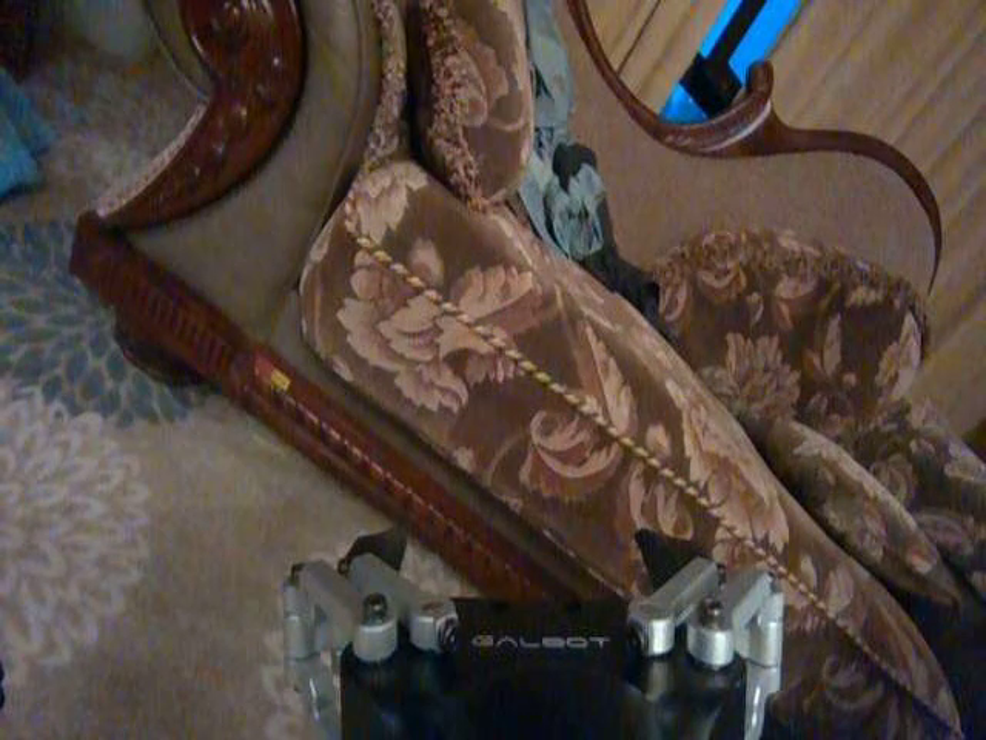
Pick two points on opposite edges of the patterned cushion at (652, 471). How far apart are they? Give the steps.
Physical size ≈ 122.7 cm
Endpoints: (332, 220), (954, 708)
Apparent size = √((954 − 332)² + (708 − 220)²) = 791 px
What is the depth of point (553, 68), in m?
1.264
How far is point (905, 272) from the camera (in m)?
1.570
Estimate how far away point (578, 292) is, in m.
0.914
